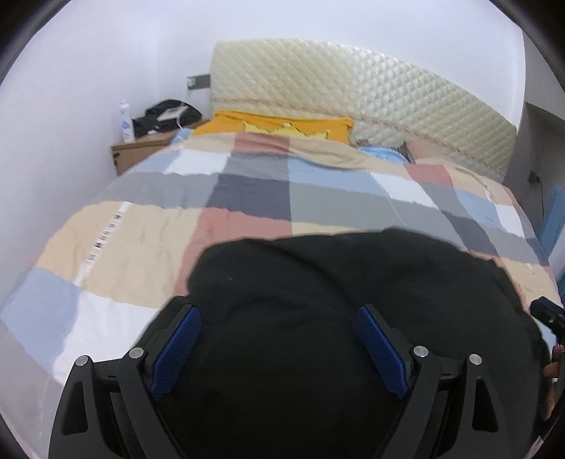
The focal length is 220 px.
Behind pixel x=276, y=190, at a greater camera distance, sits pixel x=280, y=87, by 31 cm.
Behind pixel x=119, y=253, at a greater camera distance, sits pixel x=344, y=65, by 38 cm.
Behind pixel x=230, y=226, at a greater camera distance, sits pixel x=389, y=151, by 41 cm.
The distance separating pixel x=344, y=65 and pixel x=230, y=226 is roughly 91 cm.
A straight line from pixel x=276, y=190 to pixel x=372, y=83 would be 77 cm long.
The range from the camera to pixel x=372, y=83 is 70 cm.
